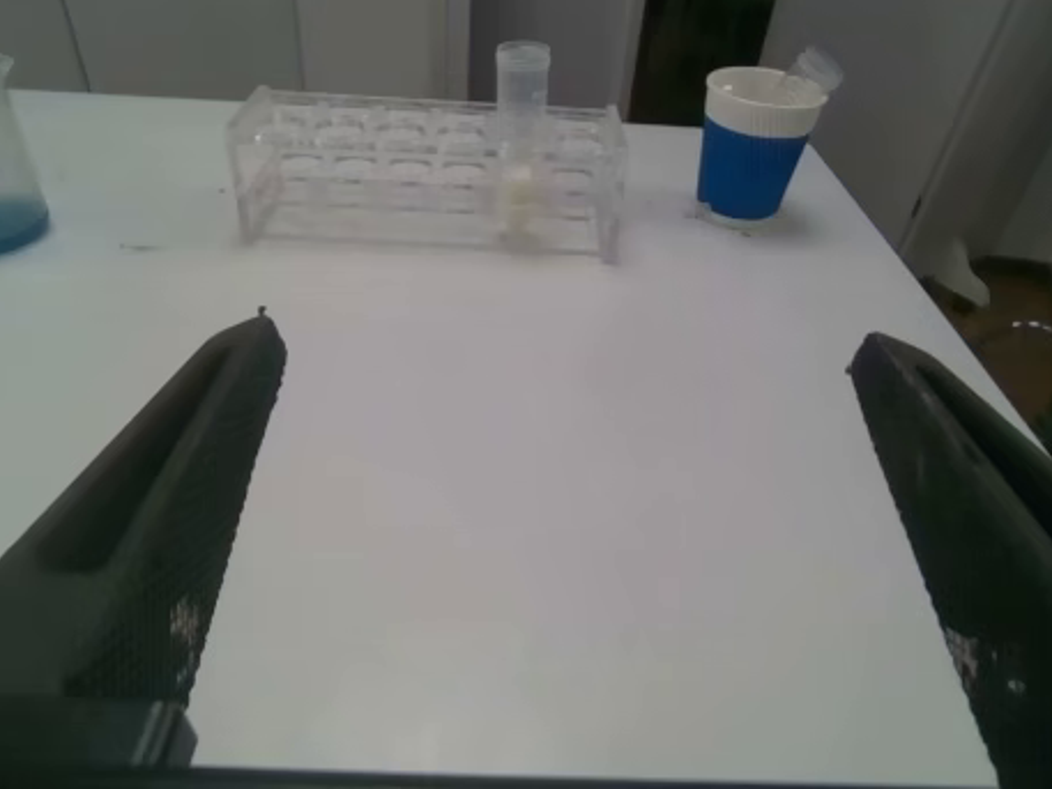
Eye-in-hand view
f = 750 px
How long is the blue-and-white paper cup physically? -> Approximately 10.2 centimeters.
Could you tell me the width of the blue-and-white paper cup? -> Approximately 6.2 centimeters.
Can you tell how far the blue-and-white paper cup is from the camera? -> Approximately 46.2 centimeters.
